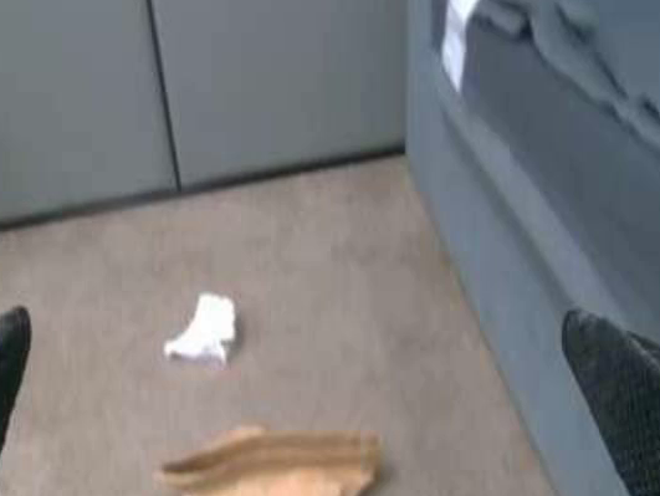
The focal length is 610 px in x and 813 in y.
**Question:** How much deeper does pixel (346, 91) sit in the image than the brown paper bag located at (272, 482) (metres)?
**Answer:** 0.52 meters

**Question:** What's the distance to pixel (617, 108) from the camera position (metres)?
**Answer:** 0.45 meters

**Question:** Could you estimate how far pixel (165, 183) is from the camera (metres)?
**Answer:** 1.12 meters

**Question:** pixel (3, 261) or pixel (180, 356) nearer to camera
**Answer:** Pixel (180, 356)

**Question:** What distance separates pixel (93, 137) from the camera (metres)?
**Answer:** 1.05 meters

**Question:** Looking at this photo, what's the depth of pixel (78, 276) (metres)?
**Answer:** 0.95 meters

